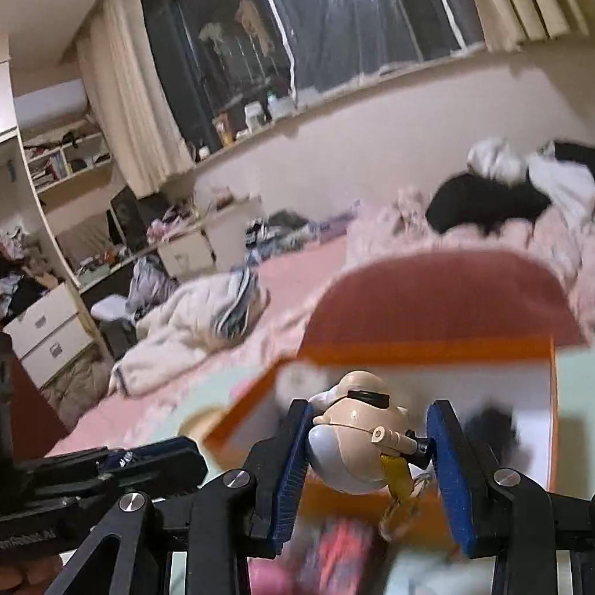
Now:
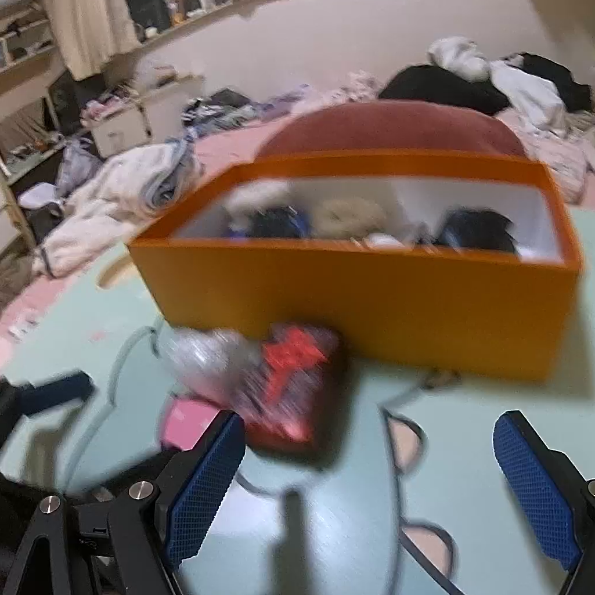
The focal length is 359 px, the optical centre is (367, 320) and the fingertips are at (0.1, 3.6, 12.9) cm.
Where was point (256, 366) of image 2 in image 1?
[313, 554]
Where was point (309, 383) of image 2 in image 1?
[352, 566]
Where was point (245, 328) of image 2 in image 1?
[306, 513]
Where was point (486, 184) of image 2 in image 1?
[506, 369]
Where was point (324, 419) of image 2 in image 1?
[364, 589]
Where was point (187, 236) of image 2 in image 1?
[243, 439]
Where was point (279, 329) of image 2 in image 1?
[331, 522]
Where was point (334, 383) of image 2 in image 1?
[372, 565]
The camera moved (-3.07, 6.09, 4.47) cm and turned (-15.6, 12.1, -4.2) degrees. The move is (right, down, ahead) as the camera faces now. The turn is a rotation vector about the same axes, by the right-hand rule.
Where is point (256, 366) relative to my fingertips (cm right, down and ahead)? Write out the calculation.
Same point in image 1: (313, 554)
Lens distortion: too large to triangulate
Depth ≈ 15.2 cm
Right of the camera ≈ -4.9 cm
Down from the camera ≈ 2.0 cm
Offset = (right, down, depth) - fingertips = (-4.9, 2.0, 15.2) - (0.1, 3.6, 12.9) = (-5.0, -1.6, 2.3) cm
If I closed now, would that point be between the fingertips? no
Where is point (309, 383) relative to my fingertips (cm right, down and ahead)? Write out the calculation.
Same point in image 1: (352, 566)
Lens distortion: too large to triangulate
Depth ≈ 14.1 cm
Right of the camera = (x - centre x) · depth / focal length = (309 - 367) · 14.1 / 359 = -2.3 cm
Down from the camera = (y - centre y) · depth / focal length = (383 - 320) · 14.1 / 359 = 2.5 cm
Offset = (right, down, depth) - fingertips = (-2.3, 2.5, 14.1) - (0.1, 3.6, 12.9) = (-2.4, -1.1, 1.2) cm
If I closed now, would that point be between the fingertips? maybe
